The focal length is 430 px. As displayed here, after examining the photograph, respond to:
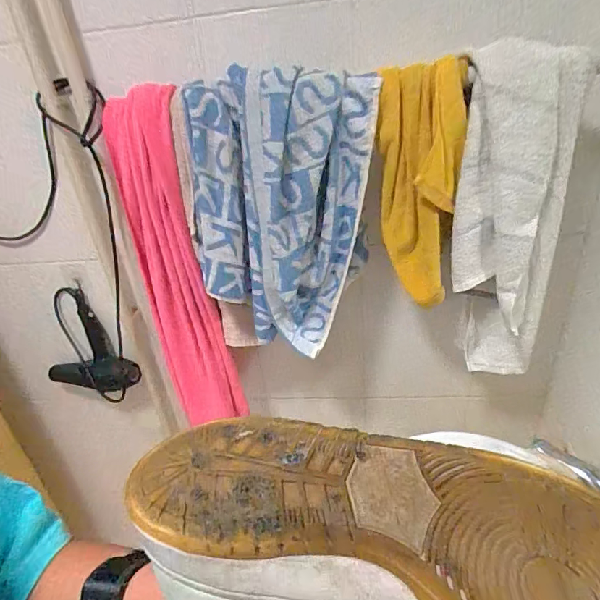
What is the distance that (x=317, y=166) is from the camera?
25.06 inches

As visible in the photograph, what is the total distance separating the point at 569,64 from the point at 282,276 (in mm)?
483

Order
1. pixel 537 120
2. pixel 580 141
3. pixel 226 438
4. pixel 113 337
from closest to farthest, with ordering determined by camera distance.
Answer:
pixel 226 438, pixel 537 120, pixel 580 141, pixel 113 337

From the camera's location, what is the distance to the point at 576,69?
57.4 centimetres

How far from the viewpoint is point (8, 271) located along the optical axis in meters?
0.943

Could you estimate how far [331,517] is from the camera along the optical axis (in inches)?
7.15

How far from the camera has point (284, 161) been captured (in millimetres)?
626

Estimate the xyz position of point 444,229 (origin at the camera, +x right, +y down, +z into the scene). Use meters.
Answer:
(0.223, -0.108, 0.657)

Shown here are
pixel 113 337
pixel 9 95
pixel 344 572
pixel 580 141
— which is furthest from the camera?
pixel 113 337

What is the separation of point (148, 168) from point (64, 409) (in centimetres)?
72.1

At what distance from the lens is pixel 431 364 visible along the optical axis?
786mm

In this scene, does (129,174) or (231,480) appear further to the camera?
(129,174)

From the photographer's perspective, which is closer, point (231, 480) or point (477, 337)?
point (231, 480)

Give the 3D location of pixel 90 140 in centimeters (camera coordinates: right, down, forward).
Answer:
(-34.8, -26.4, 72.9)

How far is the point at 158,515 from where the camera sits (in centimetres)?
18.2

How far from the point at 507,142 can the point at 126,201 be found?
0.614m

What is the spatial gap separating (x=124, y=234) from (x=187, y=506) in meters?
0.726

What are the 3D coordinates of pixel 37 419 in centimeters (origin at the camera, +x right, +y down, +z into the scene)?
(-66.4, 30.3, 106.8)

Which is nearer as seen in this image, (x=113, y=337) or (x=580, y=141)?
(x=580, y=141)

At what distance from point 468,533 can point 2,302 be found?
1.105 m

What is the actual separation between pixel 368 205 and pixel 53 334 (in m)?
0.792

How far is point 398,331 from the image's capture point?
75.6cm

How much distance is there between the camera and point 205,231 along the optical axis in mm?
652
